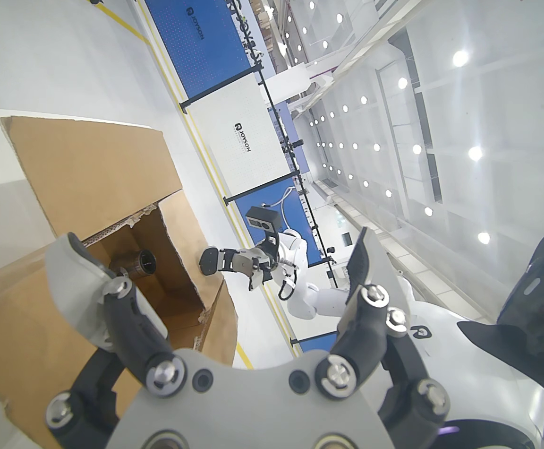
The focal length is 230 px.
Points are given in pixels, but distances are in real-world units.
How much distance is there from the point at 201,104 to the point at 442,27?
14.816ft

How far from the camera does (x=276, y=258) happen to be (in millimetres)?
503

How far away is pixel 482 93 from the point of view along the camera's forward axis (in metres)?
3.76

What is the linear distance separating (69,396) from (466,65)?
18.973ft

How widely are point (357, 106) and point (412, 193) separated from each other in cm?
280.5

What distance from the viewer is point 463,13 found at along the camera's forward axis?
11.338 ft

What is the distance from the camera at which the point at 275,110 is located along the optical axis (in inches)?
116.70

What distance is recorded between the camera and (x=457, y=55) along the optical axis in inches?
151.68

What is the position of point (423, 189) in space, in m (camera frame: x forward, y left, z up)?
(5.604, -3.633, 0.834)

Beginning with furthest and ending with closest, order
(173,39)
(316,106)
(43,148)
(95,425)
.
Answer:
(316,106) → (173,39) → (43,148) → (95,425)

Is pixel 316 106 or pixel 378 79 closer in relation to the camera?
pixel 378 79

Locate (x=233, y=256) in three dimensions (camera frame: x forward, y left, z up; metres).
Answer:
(0.464, 0.078, -0.067)

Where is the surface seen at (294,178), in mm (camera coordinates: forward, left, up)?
(3274, -325, 659)

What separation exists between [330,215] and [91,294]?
7.25m

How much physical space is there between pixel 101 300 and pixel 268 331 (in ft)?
11.38

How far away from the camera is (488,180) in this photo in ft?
13.86

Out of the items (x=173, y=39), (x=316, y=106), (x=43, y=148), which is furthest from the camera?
(x=316, y=106)

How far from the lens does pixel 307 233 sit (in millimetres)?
3439

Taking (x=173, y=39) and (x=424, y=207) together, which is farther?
(x=424, y=207)

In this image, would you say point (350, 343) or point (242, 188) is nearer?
point (350, 343)

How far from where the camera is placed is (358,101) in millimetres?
6287

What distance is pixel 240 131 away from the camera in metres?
2.95
